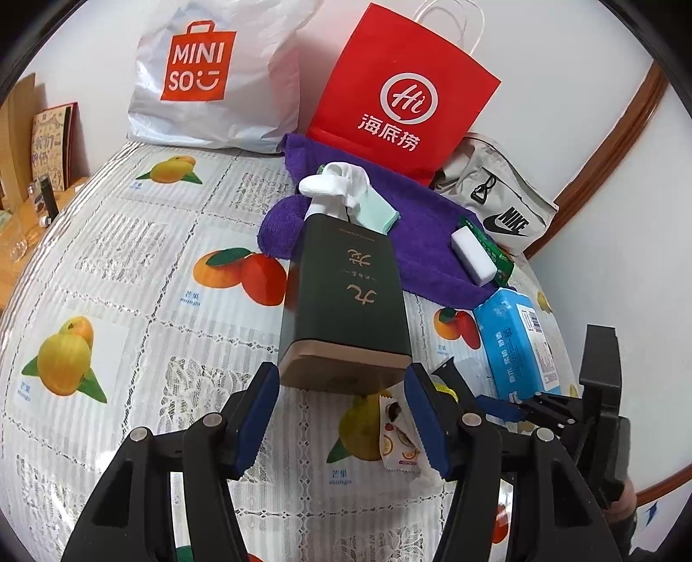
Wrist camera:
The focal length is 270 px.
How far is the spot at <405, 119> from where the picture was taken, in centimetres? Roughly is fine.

32 cm

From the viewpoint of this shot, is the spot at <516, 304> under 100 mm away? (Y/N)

N

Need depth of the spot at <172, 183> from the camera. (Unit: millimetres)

234 mm

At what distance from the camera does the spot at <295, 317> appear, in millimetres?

153 mm

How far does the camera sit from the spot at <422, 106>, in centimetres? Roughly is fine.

30 cm

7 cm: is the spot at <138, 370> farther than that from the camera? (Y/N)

Y

